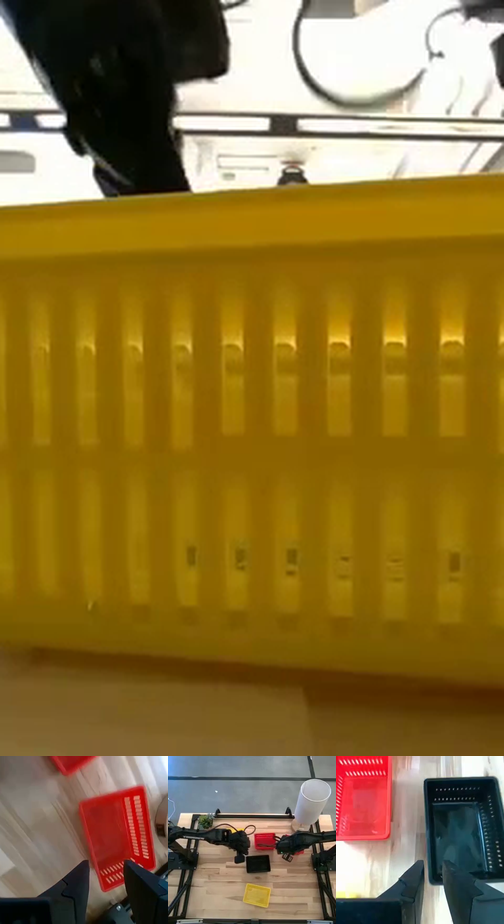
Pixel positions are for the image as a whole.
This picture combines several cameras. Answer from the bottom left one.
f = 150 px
Input: How far away along the pointing direction is the red basket at x=119, y=832 from the gripper fingertips?
Output: Around 19.3 centimetres
Input: Side of the red basket at x=119, y=832 with respect to the end effector: left or right?
Output: Right
